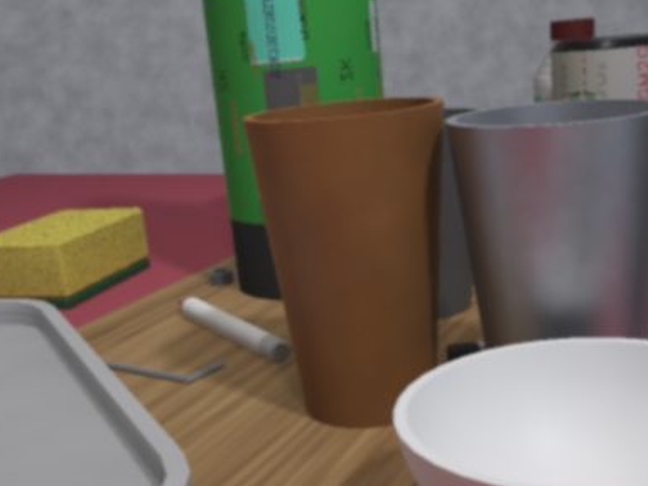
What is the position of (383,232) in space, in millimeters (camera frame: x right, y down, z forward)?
(19, -3, 305)

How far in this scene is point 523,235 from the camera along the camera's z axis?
0.28 meters

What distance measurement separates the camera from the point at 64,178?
1079 mm

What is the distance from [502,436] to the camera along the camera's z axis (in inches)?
10.58

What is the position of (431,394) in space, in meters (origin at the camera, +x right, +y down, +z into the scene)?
(0.029, 0.041, 0.257)

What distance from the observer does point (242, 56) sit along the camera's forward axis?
47.1cm

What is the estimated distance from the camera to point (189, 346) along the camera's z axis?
1.425 feet

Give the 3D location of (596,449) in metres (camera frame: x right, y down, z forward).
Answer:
(0.077, 0.058, 0.268)

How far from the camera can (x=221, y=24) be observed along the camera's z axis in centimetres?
47.5

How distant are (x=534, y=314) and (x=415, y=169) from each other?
0.06 meters

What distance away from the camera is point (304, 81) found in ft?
1.53

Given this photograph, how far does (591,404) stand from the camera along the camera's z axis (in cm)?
27.3

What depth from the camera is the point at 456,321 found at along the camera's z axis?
0.43 meters
